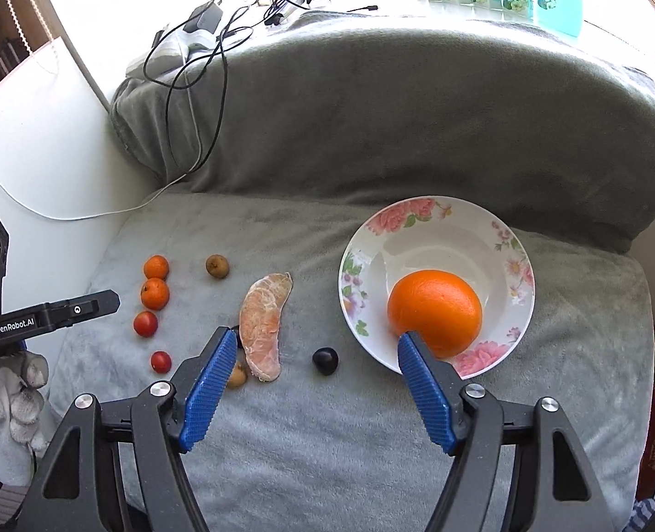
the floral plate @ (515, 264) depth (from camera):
22 cm.
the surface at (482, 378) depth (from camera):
20 cm.
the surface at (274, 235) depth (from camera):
33 cm.
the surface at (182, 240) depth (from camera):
37 cm.
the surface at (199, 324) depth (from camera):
29 cm.
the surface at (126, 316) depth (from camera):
32 cm.
